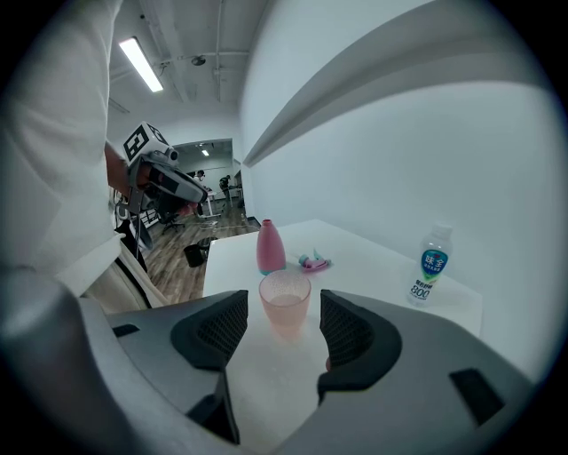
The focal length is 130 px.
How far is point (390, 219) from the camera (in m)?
0.43
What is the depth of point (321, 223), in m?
0.73
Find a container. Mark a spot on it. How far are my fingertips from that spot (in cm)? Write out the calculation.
Where the fingertips would meet: at (273, 290), depth ≈ 10.7 cm
Container: at (269, 247), depth ≈ 34.6 cm
Ahead = object depth − fingertip depth = 34.6 − 10.7 = 23.9 cm
Right of the fingertips ≈ -2.4 cm
Down from the fingertips ≈ 0.0 cm
Total distance = √(ahead² + right² + down²) = √(23.9² + (-2.4)² + 0.0²) = 24.0 cm
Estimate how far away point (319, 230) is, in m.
0.64
